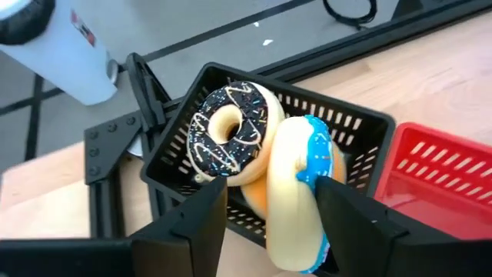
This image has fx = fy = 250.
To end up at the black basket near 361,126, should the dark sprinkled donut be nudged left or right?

right

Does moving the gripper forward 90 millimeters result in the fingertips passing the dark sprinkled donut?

yes

